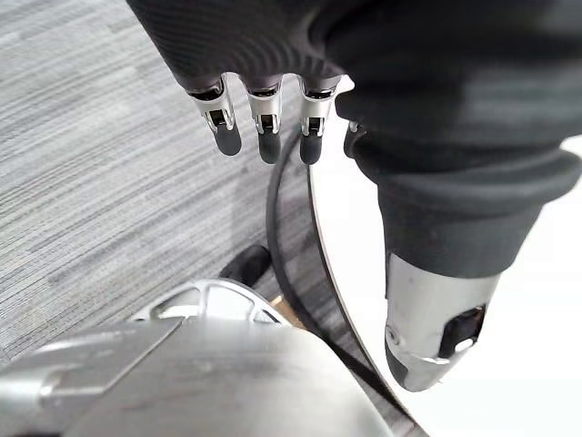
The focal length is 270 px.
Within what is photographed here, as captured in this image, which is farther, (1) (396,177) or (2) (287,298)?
(2) (287,298)

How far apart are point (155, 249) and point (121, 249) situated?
0.058 metres

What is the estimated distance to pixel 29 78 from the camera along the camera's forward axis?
1.734ft

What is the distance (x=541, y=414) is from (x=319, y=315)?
0.379 m

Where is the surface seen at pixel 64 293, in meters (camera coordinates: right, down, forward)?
(-0.415, 0.118, 0.487)

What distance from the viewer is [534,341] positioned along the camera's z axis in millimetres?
231

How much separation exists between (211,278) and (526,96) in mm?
547

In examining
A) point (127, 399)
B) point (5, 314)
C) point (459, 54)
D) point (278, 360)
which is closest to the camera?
point (459, 54)

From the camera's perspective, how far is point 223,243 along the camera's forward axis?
552 mm

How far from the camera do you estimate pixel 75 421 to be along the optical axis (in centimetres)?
13.5

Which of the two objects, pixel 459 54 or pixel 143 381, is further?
pixel 143 381

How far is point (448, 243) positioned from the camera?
6.2cm

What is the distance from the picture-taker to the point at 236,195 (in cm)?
57.6

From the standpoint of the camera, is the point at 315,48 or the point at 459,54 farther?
the point at 315,48

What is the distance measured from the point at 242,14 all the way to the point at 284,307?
529 millimetres

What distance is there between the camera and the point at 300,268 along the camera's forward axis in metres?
0.573

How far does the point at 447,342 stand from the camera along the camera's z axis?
78 mm

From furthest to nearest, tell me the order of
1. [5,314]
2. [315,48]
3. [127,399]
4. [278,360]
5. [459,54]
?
1. [5,314]
2. [278,360]
3. [127,399]
4. [315,48]
5. [459,54]

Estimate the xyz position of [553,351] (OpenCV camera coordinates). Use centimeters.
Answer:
(21.5, 10.5, 23.0)

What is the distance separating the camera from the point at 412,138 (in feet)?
0.177

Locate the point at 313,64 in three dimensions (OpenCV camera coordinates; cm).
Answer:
(0.4, -5.0, 8.5)

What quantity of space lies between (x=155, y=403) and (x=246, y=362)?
0.198 feet

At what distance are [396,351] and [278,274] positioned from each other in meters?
0.479
